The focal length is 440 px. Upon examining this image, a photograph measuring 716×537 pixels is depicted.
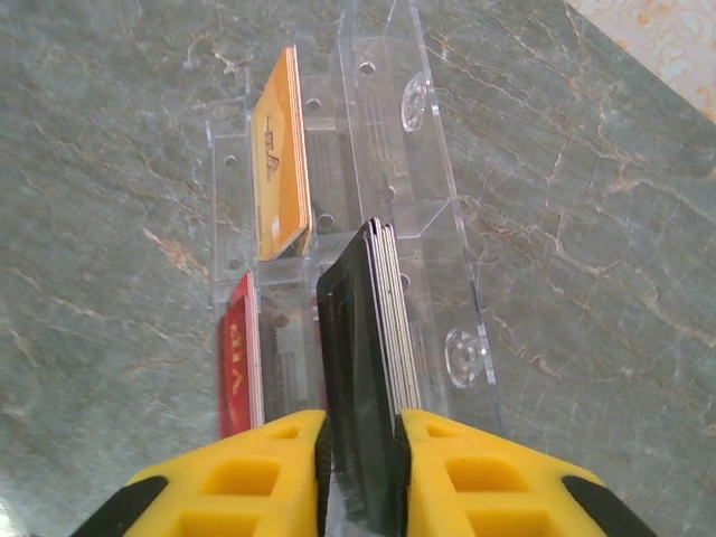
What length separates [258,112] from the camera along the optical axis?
0.215 m

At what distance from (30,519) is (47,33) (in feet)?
0.897

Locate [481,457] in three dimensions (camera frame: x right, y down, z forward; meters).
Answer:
(0.019, 0.031, 0.069)

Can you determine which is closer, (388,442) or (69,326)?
(388,442)

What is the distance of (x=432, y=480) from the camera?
0.062 metres

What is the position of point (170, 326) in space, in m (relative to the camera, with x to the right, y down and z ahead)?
(-0.097, 0.031, 0.219)

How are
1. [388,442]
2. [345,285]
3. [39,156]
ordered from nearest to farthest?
[388,442] < [345,285] < [39,156]

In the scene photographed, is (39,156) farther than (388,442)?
Yes

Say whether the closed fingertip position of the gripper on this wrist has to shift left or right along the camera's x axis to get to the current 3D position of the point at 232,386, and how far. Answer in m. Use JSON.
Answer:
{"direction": "left", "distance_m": 0.056}

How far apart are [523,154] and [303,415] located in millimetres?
229

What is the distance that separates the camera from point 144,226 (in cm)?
23.5

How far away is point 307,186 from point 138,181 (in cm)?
13.1

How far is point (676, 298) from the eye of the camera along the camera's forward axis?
0.240m

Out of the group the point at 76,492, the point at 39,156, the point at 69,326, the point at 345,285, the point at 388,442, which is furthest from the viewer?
the point at 39,156

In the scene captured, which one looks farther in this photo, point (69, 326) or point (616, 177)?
point (616, 177)

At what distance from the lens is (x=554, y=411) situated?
0.712 ft

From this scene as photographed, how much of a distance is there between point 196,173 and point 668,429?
0.927 ft

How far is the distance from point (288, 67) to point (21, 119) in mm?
179

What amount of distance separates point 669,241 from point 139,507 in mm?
287

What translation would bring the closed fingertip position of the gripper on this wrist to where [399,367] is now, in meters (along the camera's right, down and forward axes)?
(0.010, -0.006, 0.030)

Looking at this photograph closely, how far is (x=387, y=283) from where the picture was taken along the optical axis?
0.431ft

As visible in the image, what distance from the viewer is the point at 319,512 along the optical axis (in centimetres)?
8.2

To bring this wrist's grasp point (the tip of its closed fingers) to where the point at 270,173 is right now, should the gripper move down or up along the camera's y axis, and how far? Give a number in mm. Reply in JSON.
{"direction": "up", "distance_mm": 75}

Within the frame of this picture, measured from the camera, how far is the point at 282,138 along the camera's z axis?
0.184 m

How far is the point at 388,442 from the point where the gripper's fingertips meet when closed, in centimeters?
3.0

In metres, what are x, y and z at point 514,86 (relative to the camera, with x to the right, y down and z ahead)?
(0.097, -0.114, 0.278)

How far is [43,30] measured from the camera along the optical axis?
10.67 inches
